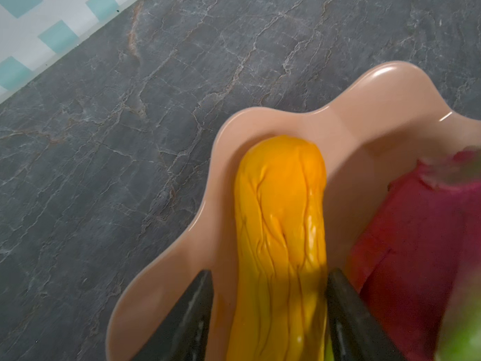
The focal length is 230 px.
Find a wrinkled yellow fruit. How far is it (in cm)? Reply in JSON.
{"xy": [278, 326], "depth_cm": 9.8}
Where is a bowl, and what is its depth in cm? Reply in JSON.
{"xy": [389, 122], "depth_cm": 14.7}
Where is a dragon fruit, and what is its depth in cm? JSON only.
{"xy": [472, 264], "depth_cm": 7.8}
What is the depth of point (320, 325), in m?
0.095
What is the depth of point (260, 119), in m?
0.129
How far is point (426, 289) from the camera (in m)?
0.087
